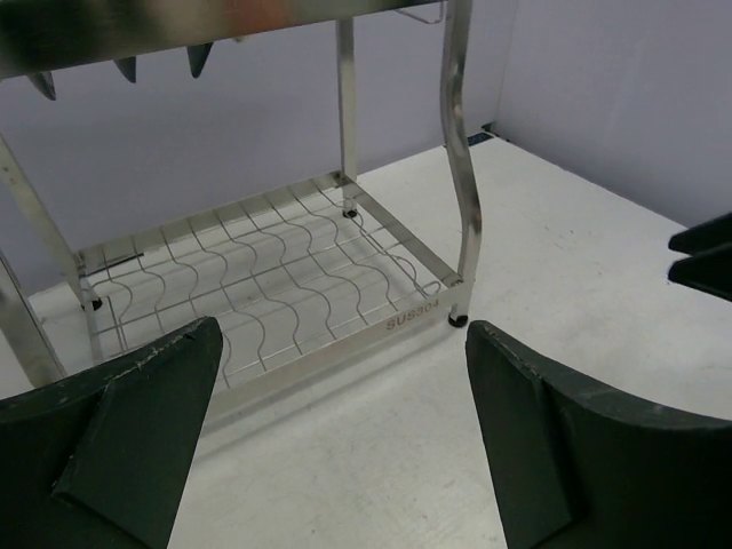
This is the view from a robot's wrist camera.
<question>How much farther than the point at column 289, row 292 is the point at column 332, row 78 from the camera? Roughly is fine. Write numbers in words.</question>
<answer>Ten centimetres.</answer>
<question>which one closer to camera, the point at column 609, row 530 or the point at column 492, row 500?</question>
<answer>The point at column 609, row 530.</answer>
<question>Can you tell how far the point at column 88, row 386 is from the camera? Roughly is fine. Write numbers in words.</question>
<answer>Nine centimetres.</answer>
